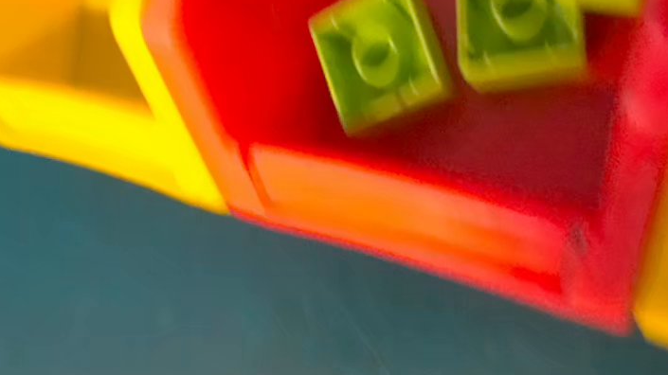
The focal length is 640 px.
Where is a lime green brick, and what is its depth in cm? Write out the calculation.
Location: (372, 32)
Edges: (323, 70), (433, 30)
Size in pixels = √((433 − 323)² + (70 − 30)²) = 117 px
Physical size ≈ 3.3 cm
Depth = focal length × physical size ÷ size in pixels = 640 × 3.3 ÷ 117 = 18.1 cm
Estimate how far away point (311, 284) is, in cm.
22.2
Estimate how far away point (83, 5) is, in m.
0.246
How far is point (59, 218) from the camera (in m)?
0.272
